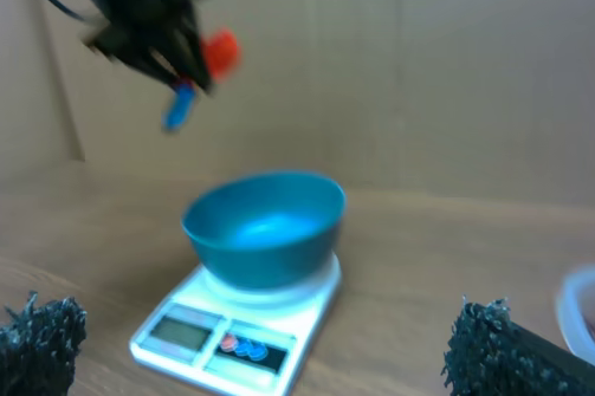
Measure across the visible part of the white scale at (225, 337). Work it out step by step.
Physical size ≈ 17.7 cm
Edge pixels: (131, 340), (319, 323)
Size in the image = √((319 - 131)² + (340 - 323)²) = 189 px
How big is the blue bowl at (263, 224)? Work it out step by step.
Physical size ≈ 15.3 cm
Edge pixels: (196, 251), (343, 209)
Size in the image = √((343 - 196)² + (251 - 209)²) = 153 px
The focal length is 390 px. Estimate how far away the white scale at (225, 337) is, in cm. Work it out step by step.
Distance = focal length × physical size / size in the image = 390 × 17.7 / 189 = 36.5 cm
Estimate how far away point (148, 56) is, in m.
0.34
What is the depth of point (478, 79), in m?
0.53
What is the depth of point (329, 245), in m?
0.36
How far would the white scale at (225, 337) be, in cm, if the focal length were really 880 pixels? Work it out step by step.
Distance = focal length × physical size / size in the image = 880 × 17.7 / 189 = 82.4 cm
